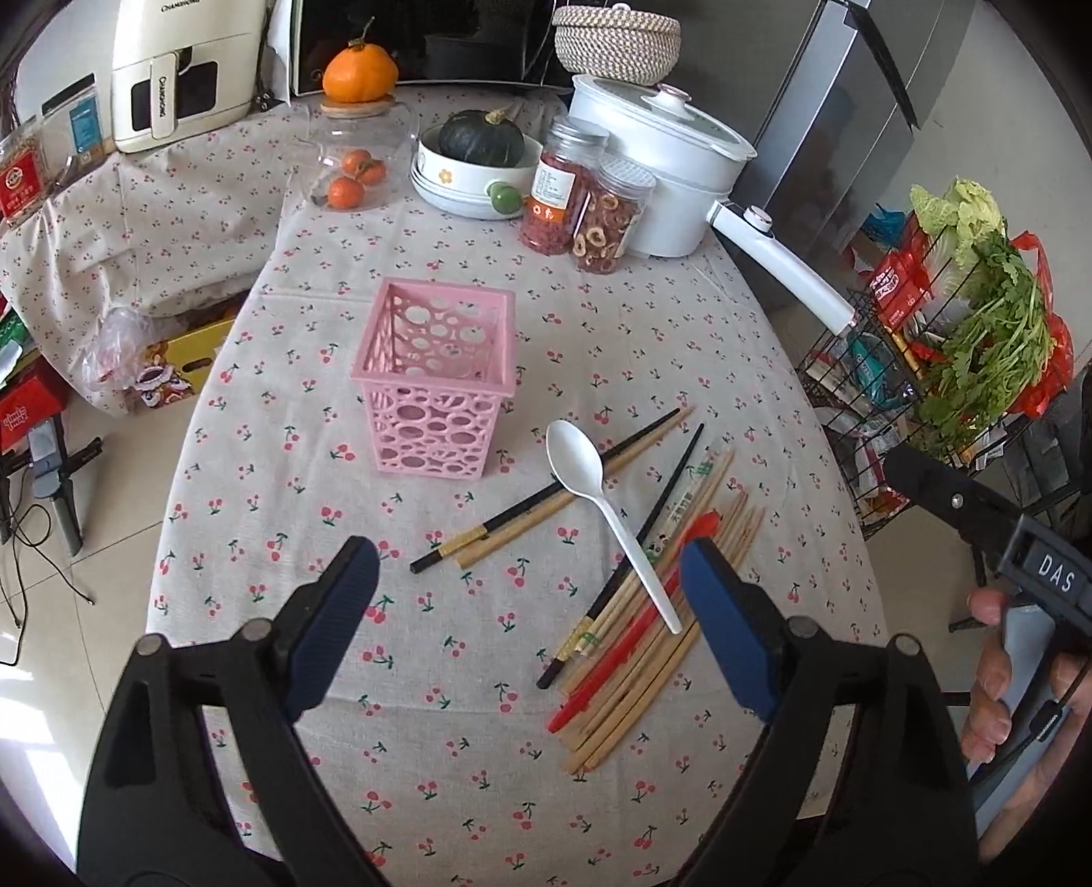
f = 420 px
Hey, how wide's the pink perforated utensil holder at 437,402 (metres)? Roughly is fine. 0.08 m
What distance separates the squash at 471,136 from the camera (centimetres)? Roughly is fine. The camera is 36 cm from the squash at 471,136.
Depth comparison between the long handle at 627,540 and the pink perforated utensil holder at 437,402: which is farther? Looks like the long handle.
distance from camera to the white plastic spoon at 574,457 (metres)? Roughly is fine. I'd say 0.28 m.
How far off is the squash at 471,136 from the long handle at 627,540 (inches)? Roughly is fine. Around 16 in.
